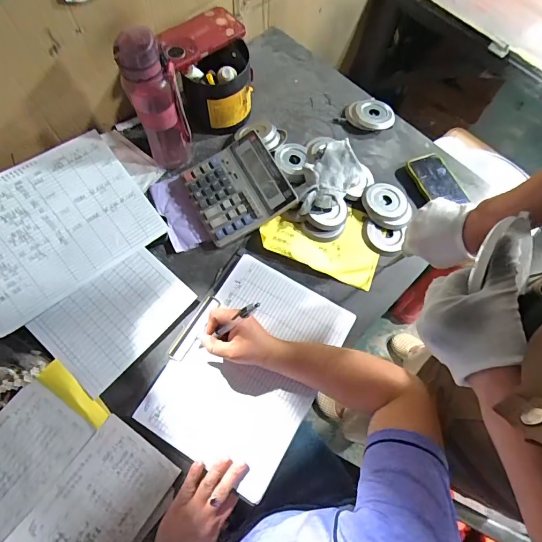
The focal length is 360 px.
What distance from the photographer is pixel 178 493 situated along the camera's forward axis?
0.486 metres

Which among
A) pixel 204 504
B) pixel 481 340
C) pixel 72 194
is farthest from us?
pixel 72 194

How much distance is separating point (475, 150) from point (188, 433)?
104.6cm

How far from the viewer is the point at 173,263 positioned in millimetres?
624

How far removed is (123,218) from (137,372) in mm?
256

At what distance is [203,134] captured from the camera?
741 mm

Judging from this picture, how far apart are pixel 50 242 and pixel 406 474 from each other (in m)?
0.605

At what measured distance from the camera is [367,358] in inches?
19.92

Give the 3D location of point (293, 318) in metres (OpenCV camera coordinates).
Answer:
(0.036, 0.076, 0.583)

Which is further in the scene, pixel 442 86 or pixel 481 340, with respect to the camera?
pixel 442 86

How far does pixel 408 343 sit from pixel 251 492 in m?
0.994

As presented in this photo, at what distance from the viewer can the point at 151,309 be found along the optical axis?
0.591 m

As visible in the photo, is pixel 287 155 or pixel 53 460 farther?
pixel 287 155

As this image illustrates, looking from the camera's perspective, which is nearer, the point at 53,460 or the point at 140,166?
the point at 53,460

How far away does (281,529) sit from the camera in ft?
1.428

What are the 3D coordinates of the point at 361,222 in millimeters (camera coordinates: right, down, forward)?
(165, -89, 663)

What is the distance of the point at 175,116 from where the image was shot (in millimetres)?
605

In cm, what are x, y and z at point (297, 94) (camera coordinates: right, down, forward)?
(5.6, -37.3, 76.8)

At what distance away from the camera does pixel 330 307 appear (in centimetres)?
59.1

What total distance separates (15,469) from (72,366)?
0.487 feet

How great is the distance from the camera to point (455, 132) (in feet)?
3.446

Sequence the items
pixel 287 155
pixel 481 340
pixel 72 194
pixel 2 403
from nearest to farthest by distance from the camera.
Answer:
pixel 481 340 < pixel 2 403 < pixel 72 194 < pixel 287 155

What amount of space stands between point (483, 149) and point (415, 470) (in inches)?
37.92
